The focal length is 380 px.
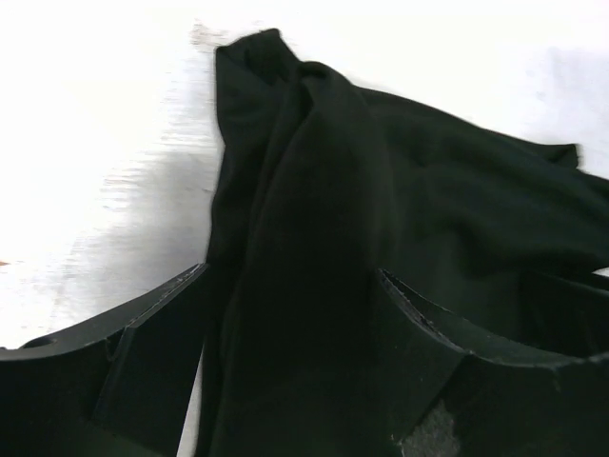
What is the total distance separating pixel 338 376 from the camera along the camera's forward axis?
0.555 ft

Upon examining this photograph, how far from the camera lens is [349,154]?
160 mm

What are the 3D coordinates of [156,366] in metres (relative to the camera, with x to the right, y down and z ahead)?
(-0.038, 0.034, 0.096)

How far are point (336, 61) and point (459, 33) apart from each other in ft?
0.257

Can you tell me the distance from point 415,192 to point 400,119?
0.125ft

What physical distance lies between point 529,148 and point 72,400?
256 mm

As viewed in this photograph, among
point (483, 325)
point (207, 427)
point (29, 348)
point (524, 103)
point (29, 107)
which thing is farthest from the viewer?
point (524, 103)

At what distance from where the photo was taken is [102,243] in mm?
159

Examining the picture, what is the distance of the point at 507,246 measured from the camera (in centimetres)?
19.6

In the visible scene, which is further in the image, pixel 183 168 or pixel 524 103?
pixel 524 103

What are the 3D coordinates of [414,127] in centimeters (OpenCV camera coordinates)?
(5.7, -5.4, 19.1)

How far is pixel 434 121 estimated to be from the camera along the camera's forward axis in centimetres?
19.5

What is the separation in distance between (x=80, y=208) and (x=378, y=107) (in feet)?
0.477

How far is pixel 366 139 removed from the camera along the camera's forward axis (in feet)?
0.549

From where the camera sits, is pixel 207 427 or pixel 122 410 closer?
pixel 122 410

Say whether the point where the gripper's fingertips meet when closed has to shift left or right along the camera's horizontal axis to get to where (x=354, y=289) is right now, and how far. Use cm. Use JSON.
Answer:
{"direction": "right", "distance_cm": 2.8}

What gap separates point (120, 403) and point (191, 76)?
0.444 ft

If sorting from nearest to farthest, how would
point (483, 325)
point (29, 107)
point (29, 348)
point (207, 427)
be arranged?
point (29, 348), point (29, 107), point (207, 427), point (483, 325)

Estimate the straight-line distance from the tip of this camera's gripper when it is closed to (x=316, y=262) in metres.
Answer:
0.017

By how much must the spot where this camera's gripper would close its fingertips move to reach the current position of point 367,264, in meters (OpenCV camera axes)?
(0.034, -0.003, 0.015)

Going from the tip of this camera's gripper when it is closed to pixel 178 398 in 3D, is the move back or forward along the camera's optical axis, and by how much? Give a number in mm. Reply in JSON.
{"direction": "back", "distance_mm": 37}

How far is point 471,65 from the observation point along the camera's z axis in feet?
0.693

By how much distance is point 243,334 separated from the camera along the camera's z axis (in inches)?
6.40

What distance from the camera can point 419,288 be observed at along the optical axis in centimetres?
19.3

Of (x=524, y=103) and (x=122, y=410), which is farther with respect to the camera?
(x=524, y=103)

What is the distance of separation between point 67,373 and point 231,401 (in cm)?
11.6

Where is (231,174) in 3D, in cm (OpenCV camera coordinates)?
(-3.1, -2.6, 16.6)
